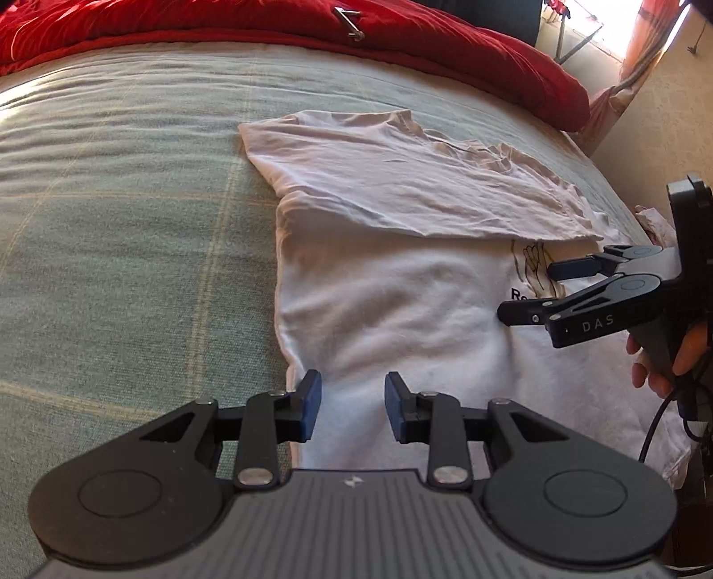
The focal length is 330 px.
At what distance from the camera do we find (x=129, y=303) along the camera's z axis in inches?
5.97

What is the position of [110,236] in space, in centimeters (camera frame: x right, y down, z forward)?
(-15.5, -4.1, 16.9)

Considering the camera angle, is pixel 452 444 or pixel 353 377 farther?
pixel 353 377

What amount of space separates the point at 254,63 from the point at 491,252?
44.0cm

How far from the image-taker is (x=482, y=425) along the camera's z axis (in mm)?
90

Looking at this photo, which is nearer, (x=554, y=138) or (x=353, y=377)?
(x=353, y=377)

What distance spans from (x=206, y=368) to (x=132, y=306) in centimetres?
5.7

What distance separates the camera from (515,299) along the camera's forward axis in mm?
240

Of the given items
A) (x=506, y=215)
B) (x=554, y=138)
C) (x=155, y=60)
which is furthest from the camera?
(x=554, y=138)

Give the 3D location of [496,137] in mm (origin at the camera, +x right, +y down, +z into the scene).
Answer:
(233, -264, 456)

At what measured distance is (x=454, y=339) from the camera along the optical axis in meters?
0.199

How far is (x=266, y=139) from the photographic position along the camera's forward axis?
263 mm

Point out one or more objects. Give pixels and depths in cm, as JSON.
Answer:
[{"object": "pale green checked bedspread", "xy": [125, 214], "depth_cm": 18.1}, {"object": "red duvet", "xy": [446, 49], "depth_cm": 56.0}]

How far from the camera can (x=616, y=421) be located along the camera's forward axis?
0.203 metres

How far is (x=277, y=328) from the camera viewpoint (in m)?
0.168

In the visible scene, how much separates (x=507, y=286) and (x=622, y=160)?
76.79 inches

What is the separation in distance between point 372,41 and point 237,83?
37.1 cm

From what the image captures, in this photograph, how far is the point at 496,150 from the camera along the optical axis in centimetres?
41.2
